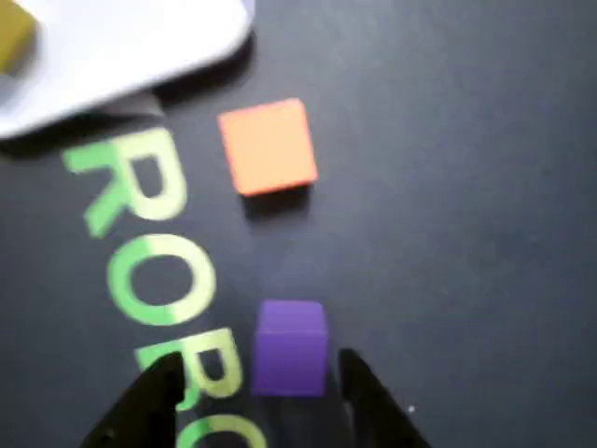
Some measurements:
Prompt: Compared with the purple block at pixel (x=291, y=340), is the yellow block at pixel (x=17, y=23) on the right or the left in the picture?
Response: left

Prompt: To get to the orange block at pixel (x=268, y=144), must the yellow block at pixel (x=17, y=23) move right or left in the picture?
Response: right

Prompt: For reaching the orange block at pixel (x=268, y=144), does the yellow block at pixel (x=17, y=23) go up or down in the picture?
Response: down

Prompt: Where is the purple block at pixel (x=291, y=340) vertically in the frame compared to the yellow block at pixel (x=17, y=23), up or down?
Response: down

Prompt: Can you confirm whether the purple block at pixel (x=291, y=340) is wider than 6 cm?
Response: No

